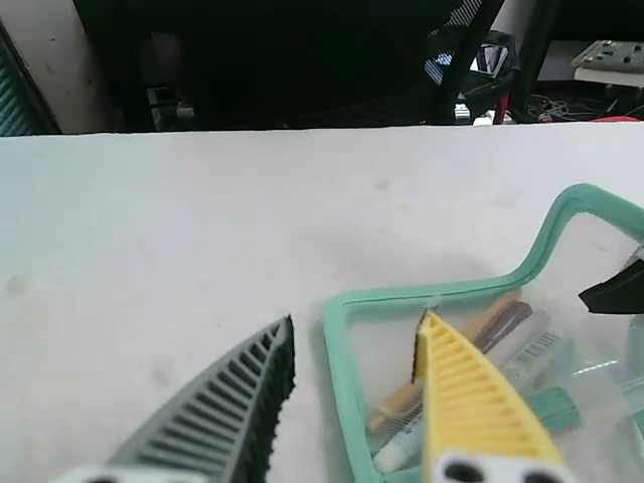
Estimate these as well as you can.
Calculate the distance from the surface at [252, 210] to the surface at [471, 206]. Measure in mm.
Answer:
174 mm
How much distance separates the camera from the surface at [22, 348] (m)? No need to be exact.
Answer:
0.26 m
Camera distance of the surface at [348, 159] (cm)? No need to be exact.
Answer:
41 cm
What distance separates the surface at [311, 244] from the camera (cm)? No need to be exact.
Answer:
33 cm
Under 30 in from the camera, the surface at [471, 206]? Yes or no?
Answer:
yes
